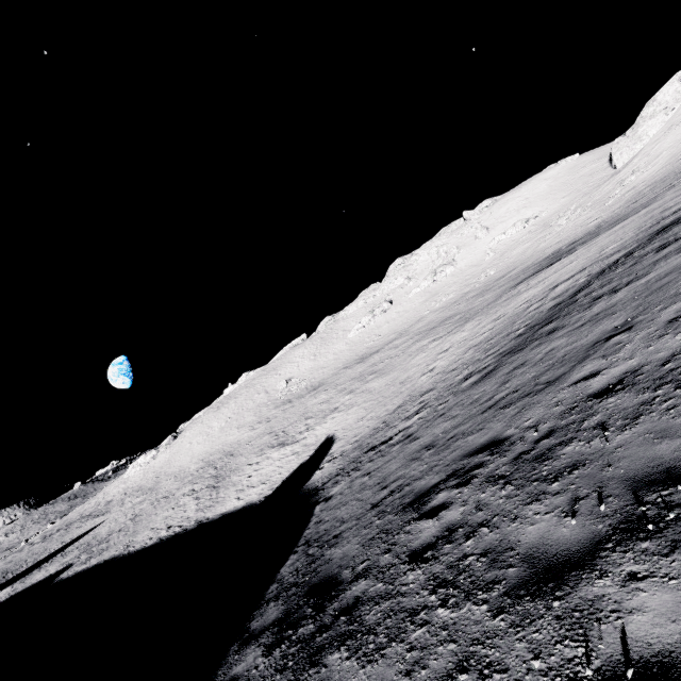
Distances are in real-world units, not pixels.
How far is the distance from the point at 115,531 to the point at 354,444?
40266 mm

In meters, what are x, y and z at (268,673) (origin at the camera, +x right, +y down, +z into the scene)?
(-1.01, 4.69, 4.80)

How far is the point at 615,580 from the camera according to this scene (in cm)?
269

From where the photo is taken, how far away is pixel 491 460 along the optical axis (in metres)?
6.36

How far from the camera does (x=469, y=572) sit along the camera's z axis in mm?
3918

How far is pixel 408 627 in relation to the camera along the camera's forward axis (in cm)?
376

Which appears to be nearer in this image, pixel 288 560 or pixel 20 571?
pixel 288 560

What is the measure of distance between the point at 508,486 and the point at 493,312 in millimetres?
26388

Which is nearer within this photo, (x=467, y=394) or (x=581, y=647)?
(x=581, y=647)

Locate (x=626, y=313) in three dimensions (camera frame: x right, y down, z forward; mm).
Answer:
(7309, -694, 8711)

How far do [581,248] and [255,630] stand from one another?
33697 millimetres

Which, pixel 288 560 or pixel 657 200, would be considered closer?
pixel 288 560

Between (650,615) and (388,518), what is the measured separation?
17.7 ft

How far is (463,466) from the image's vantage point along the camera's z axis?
6.97 m

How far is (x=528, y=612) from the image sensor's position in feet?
9.59

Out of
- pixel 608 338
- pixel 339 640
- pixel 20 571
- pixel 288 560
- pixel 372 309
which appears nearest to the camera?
pixel 339 640

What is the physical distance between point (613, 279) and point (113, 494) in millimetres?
88154

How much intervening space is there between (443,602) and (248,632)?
16.9 feet

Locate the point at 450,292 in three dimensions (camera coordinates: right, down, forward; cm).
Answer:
(2015, -886, 6231)

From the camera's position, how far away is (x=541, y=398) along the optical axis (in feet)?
24.4

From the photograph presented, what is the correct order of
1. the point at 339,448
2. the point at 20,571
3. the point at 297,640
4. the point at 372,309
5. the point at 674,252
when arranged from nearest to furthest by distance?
the point at 297,640
the point at 674,252
the point at 339,448
the point at 20,571
the point at 372,309

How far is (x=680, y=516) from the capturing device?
9.30 ft

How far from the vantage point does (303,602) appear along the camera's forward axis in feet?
20.5
